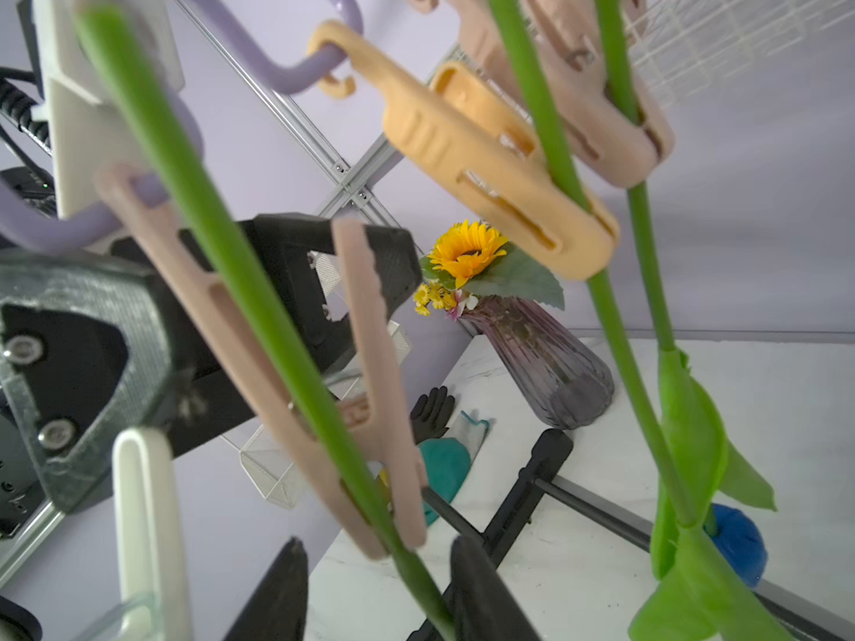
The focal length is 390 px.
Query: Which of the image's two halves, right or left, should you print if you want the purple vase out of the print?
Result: left
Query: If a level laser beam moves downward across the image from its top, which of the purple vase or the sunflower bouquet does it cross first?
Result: the sunflower bouquet
